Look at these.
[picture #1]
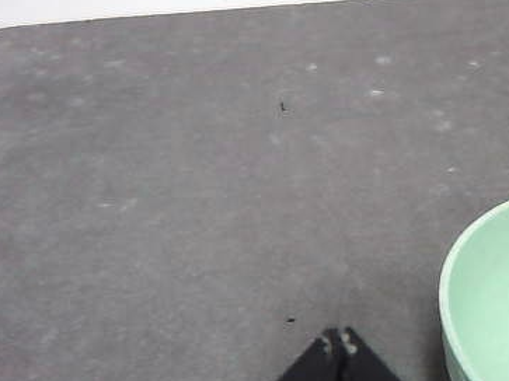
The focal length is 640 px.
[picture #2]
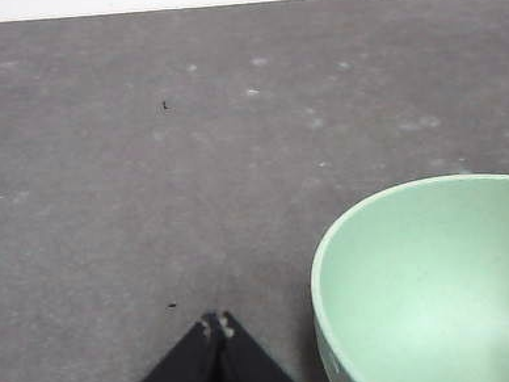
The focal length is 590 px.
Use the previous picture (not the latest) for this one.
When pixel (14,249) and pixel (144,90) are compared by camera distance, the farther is pixel (144,90).
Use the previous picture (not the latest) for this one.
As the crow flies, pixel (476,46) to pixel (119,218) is 15 in.
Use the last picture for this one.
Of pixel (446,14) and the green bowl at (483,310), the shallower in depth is the green bowl at (483,310).
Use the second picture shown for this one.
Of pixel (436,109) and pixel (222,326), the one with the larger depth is pixel (436,109).
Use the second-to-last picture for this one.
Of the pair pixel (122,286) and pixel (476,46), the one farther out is pixel (476,46).
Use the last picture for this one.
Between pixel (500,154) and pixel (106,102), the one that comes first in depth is pixel (500,154).
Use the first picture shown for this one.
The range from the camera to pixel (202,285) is 13 in.
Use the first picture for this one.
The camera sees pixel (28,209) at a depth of 17 in.
